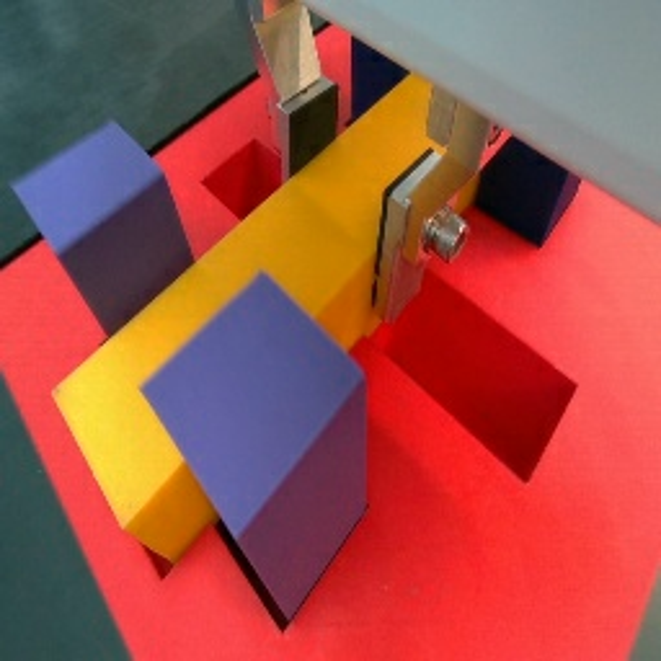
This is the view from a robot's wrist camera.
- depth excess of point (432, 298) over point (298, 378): 8.5 cm
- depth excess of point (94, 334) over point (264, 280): 6.7 cm
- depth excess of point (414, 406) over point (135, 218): 2.3 cm
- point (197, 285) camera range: 11.5 cm
